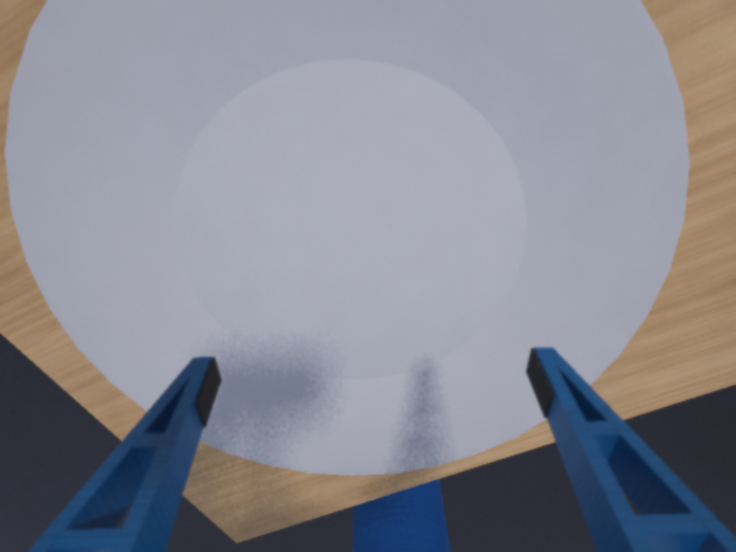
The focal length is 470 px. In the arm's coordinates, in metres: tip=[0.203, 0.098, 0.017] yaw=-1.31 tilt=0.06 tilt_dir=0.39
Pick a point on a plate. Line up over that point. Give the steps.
Plate: at (348, 207)
Where the gripper would land: (370, 230)
Offset right in the image ≈ -0.010 m
Offset up in the image ≈ 0.011 m
Image right, in the arm's axes = (cos(yaw), sin(yaw)) = (cos(-1.31), sin(-1.31)) = (0.258, -0.966)
Image up, in the arm's axes = (-sin(yaw), cos(yaw)) = (0.966, 0.258)
Move = offset right × image right + offset up × image up = -0.010 × (0.258, -0.966) + 0.011 × (0.966, 0.258) = (0.008, 0.012) m
Target = tip + move = (0.203, 0.098) + (0.008, 0.012) = (0.211, 0.110) m
Distance to move = √(0.008² + 0.012²) = 0.014 m
Already lined up (within 0.02 m)? 0.014 < 0.02, so yes
